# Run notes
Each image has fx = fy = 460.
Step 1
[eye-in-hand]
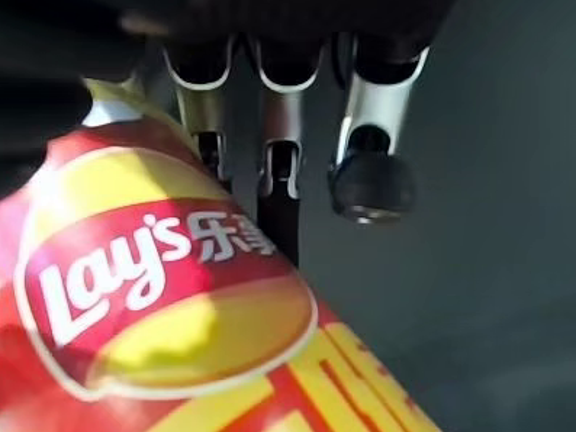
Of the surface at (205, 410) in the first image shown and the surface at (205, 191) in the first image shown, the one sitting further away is the surface at (205, 191) in the first image shown.
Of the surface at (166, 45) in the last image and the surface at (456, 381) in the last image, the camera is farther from the surface at (456, 381) in the last image.
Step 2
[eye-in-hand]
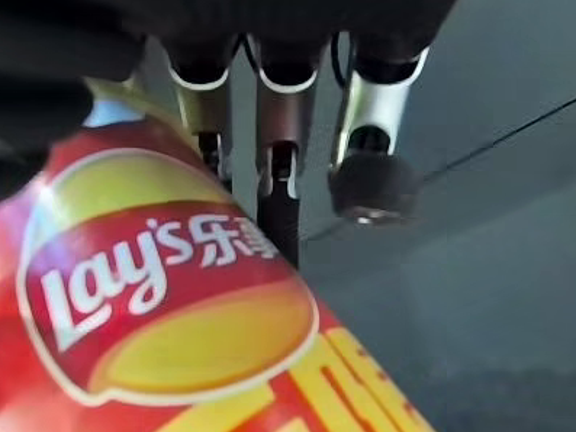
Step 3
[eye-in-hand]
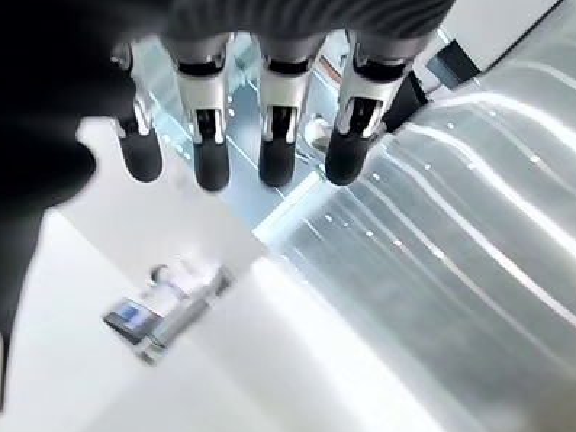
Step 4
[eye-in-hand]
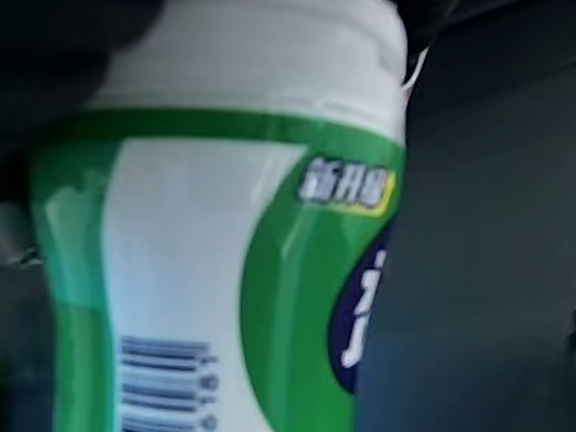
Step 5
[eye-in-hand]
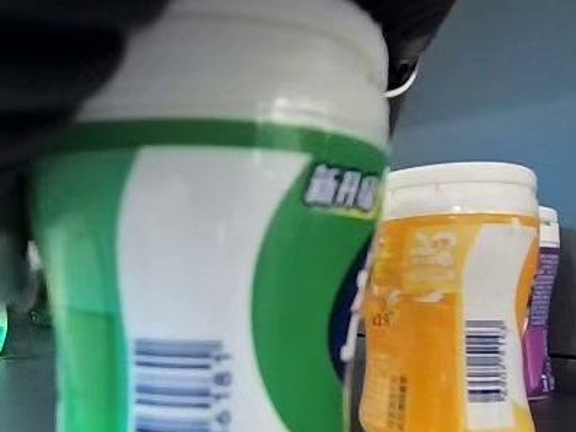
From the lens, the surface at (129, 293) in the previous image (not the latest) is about 56 millimetres away.
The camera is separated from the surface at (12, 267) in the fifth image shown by 72 millimetres.
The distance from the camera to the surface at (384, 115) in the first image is 115 millimetres.
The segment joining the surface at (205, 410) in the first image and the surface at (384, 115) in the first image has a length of 81 millimetres.
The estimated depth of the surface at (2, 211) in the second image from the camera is 84 millimetres.
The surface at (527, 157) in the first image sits 332 millimetres from the camera.
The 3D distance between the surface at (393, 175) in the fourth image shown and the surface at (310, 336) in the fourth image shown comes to 26 millimetres.
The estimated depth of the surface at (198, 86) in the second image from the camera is 120 millimetres.
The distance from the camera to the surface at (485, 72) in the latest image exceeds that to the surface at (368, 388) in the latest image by 143 millimetres.
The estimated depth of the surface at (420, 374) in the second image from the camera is 352 millimetres.
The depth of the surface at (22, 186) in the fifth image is 62 millimetres.
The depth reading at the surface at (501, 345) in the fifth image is 148 millimetres.
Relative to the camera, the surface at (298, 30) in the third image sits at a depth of 89 millimetres.
